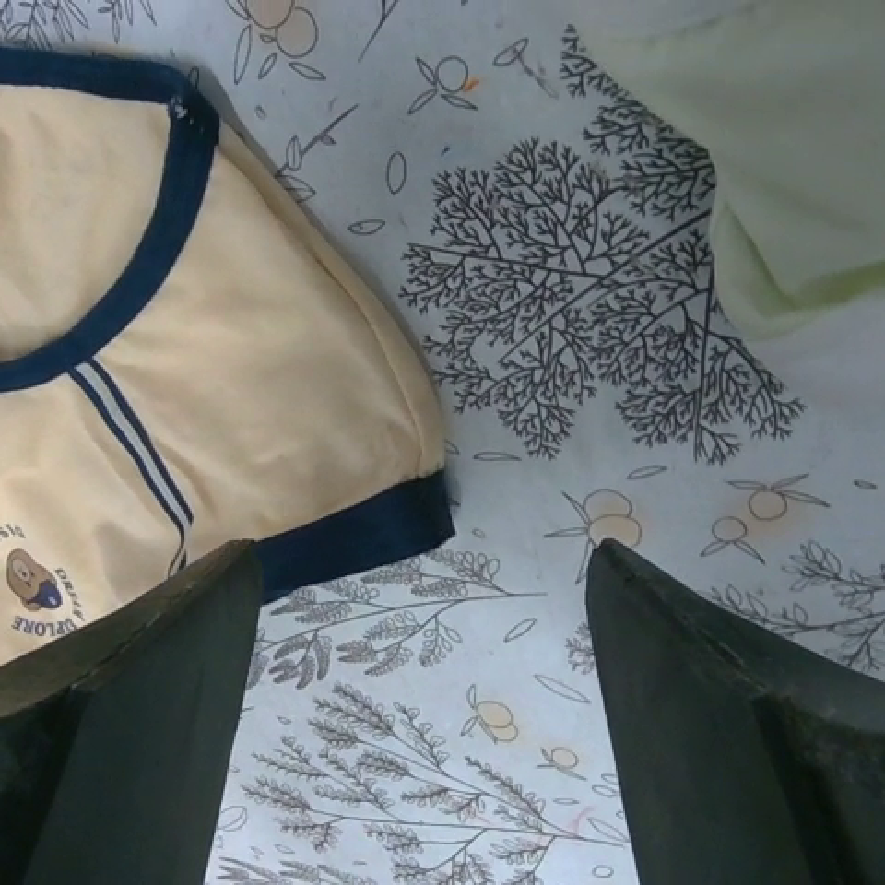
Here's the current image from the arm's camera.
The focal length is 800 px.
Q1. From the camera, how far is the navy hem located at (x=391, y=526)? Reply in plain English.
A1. The camera is separated from the navy hem located at (x=391, y=526) by 176 mm.

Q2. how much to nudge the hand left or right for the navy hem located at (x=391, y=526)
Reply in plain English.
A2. The lateral offset of the navy hem located at (x=391, y=526) from the gripper fingertips is 6 mm left.

